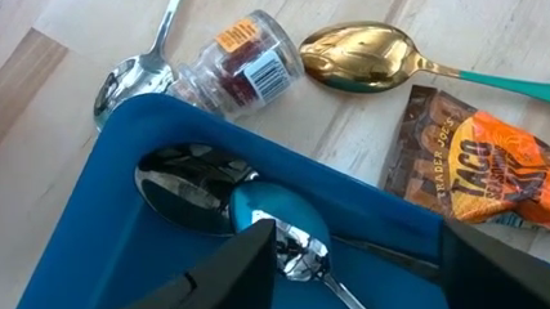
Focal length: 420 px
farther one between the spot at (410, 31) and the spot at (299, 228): spot at (410, 31)
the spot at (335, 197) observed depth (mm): 194
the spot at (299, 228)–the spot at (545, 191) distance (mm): 134
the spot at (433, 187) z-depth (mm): 221
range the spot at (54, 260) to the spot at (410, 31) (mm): 214
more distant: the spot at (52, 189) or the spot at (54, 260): spot at (52, 189)
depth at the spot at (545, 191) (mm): 206
